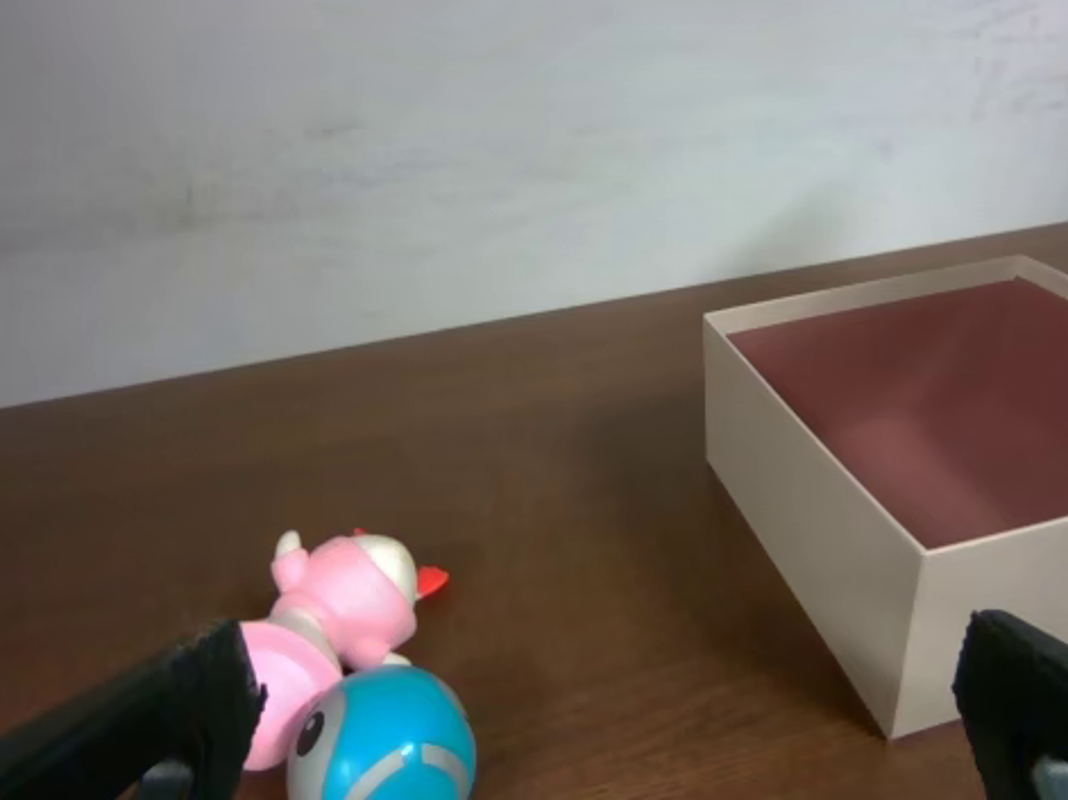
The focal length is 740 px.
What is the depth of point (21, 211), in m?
0.52
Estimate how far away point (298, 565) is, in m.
0.31
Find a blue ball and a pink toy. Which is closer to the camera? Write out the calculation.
Blue ball: pixel (382, 744), depth ~ 22.1 cm
Pink toy: pixel (352, 585), depth ~ 30.4 cm
Compare the depths: 22.1 < 30.4
Closer to the camera: blue ball
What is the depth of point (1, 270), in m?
0.53
